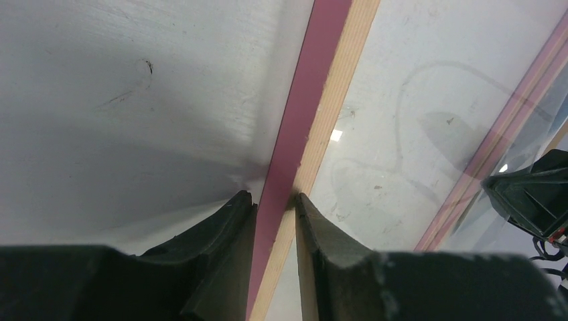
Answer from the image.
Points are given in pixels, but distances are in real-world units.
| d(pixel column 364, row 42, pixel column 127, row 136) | 0.118 m |
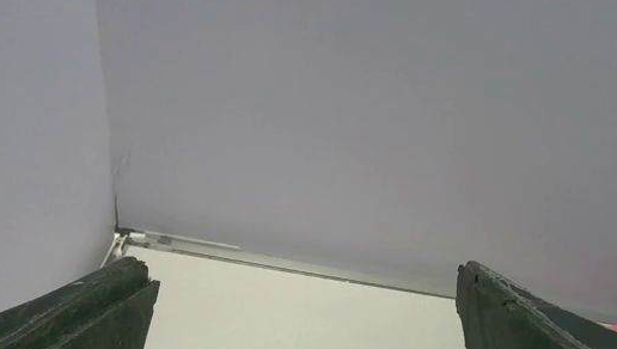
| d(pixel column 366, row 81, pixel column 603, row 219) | 0.451 m |
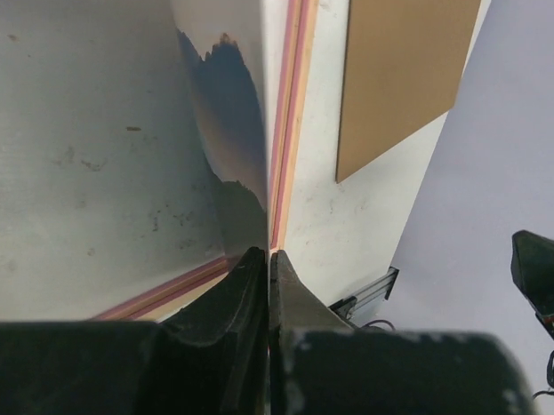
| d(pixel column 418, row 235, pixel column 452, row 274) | 0.120 m |
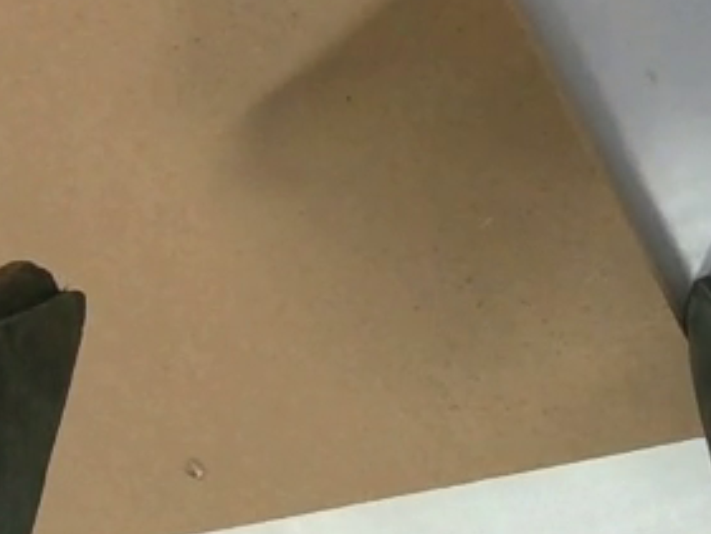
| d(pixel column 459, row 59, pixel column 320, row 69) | 0.022 m |
